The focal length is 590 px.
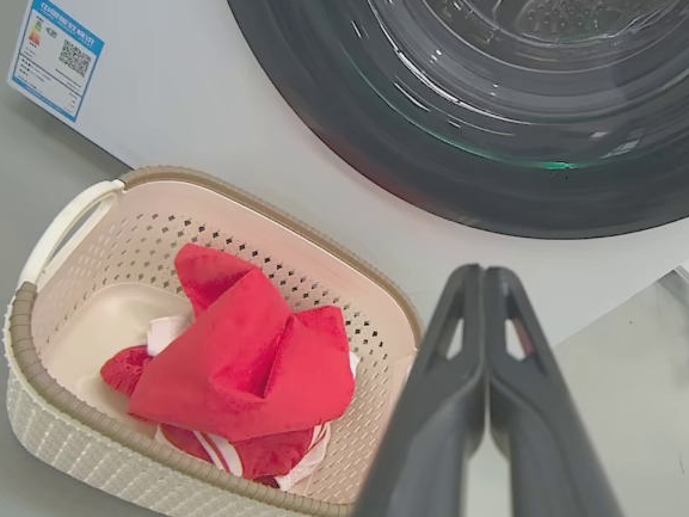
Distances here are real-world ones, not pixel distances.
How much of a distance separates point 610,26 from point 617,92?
0.050 meters

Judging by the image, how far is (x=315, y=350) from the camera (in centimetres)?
46.6

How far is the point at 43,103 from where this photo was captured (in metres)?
0.581

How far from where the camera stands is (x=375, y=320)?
0.520m

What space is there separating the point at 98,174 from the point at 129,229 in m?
0.136

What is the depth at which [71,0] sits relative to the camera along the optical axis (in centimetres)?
50.4

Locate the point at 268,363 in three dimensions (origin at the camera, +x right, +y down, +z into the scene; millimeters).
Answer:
(-52, 75, 448)

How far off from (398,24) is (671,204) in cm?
24.4

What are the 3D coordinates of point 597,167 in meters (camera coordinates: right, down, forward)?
(0.191, -0.068, 0.413)

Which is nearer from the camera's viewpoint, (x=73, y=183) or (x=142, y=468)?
(x=142, y=468)

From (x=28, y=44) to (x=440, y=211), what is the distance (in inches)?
14.98

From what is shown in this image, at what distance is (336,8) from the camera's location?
407mm

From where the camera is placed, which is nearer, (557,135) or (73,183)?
(557,135)

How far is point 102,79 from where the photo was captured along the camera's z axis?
54.3 centimetres

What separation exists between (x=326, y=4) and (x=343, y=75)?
5.0cm

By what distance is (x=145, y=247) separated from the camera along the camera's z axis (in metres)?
0.507

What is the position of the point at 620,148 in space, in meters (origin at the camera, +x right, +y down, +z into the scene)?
(0.205, -0.082, 0.404)

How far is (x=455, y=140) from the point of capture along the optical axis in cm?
43.4

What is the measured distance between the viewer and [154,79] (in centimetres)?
52.4

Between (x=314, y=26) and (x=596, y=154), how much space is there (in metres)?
0.225
